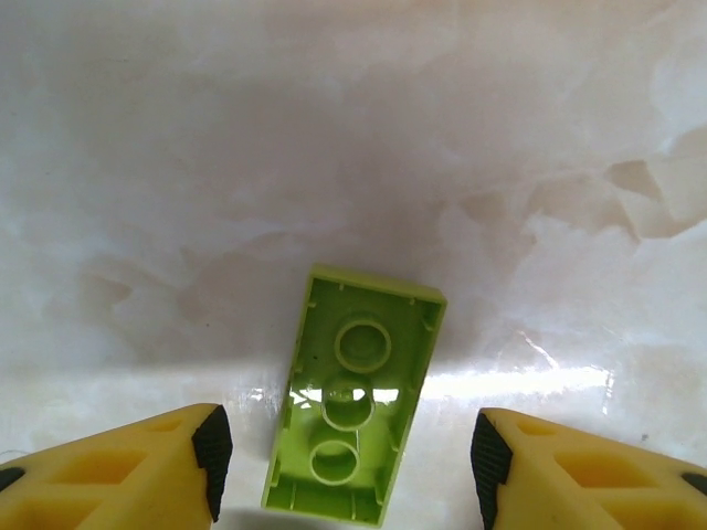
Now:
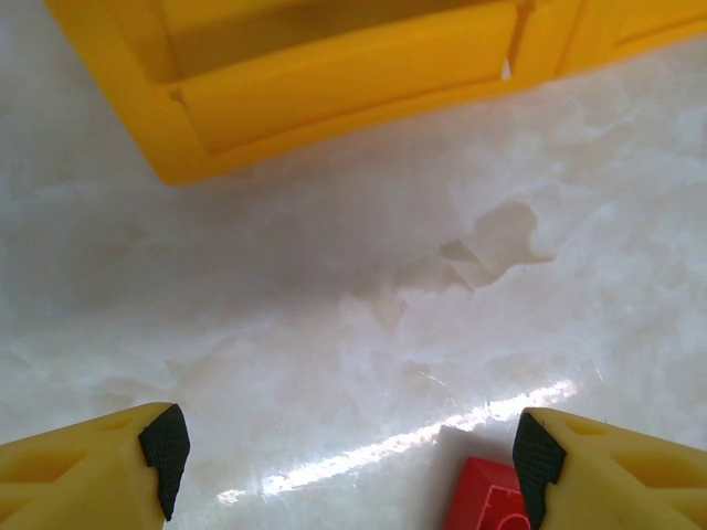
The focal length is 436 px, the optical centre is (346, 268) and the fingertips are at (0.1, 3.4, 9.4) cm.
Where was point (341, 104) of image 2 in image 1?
out of view
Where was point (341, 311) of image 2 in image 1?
[441, 229]
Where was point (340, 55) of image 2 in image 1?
out of view
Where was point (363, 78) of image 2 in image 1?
out of view
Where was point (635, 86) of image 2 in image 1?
out of view
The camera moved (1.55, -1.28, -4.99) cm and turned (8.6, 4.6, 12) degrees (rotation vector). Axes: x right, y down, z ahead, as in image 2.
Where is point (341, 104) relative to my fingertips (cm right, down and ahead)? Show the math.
Match in image 1: out of view, so can't triangulate
Depth by eye ≈ 12.0 cm
Right of the camera = (x - centre x) · depth / focal length = (341 - 346) · 12.0 / 436 = -0.1 cm
Down from the camera = (y - centre y) · depth / focal length = (104 - 268) · 12.0 / 436 = -4.5 cm
From the fingertips = (right, down, depth) - fingertips = (-0.1, -4.5, 12.0) - (0.1, 3.4, 9.4) = (-0.2, -7.9, 2.6) cm
If I closed now, would that point be between the fingertips? no
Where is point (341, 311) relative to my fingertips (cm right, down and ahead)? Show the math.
Match in image 1: (441, 229)
Lens distortion: small
With the camera's turn undone = (441, 229) rotated by (-8.6, -4.6, -12) degrees = (402, 279)
Shift in x = 402 - 341 = 61 px
Pixels from centre = 402 - 346 = 56 px
Depth = (focal length · move right - pixels from centre · move ahead) / shift = (436 · 1.55 - 56 · (-4.99)) / 61 = (675.8 - (-279.44)) / 61 = 955.24 / 61 = 15.7 cm
Right of the camera = (x - centre x) · depth / focal length = (341 - 346) · 15.7 / 436 = -0.2 cm
Down from the camera = (y - centre y) · depth / focal length = (311 - 268) · 15.7 / 436 = 1.5 cm
From the fingertips = (right, down, depth) - fingertips = (-0.2, 1.5, 15.7) - (0.1, 3.4, 9.4) = (-0.3, -1.9, 6.3) cm
If I closed now, would that point be between the fingertips? no
